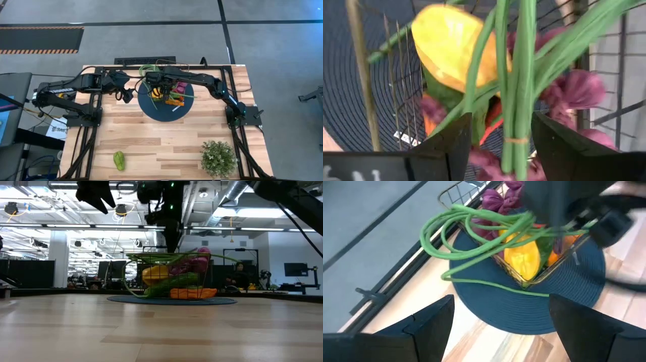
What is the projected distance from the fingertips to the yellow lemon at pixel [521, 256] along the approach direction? Still 0.207m.
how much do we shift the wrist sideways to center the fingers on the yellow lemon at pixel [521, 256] It comes to 0.058m to the right.
